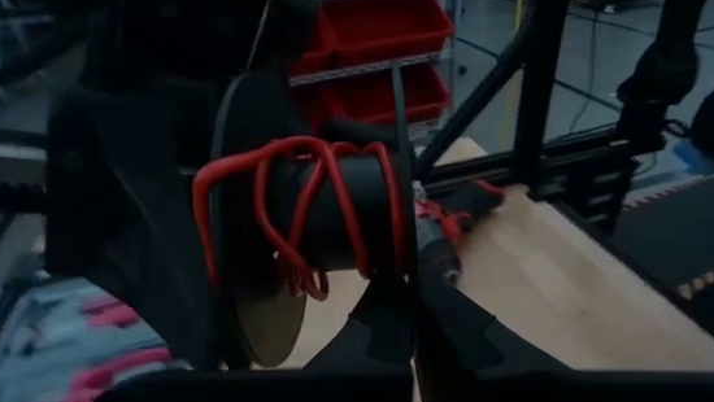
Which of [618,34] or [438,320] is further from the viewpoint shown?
[618,34]

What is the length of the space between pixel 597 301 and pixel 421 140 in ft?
5.680

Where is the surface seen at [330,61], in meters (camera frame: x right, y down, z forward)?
(-0.114, -0.604, 1.844)

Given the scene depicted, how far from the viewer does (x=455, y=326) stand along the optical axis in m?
0.071

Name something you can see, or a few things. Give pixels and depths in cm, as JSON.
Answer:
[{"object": "worktop", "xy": [543, 280], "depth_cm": 48.7}]

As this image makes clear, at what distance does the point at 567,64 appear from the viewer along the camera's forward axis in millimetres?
3442

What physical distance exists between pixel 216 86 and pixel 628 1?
5873mm

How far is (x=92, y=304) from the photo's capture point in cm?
50.2

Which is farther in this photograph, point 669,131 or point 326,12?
point 326,12

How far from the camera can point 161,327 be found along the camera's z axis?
0.106m

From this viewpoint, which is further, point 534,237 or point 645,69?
point 645,69

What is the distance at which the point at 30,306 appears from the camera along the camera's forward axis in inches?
19.95

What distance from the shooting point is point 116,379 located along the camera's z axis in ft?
1.346

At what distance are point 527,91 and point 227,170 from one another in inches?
22.81

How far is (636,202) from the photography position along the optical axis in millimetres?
1828

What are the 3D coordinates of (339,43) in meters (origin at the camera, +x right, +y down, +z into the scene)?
(-0.077, -0.712, 1.920)

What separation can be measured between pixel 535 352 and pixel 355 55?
190.1 centimetres

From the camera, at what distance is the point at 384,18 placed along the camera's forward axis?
1969mm
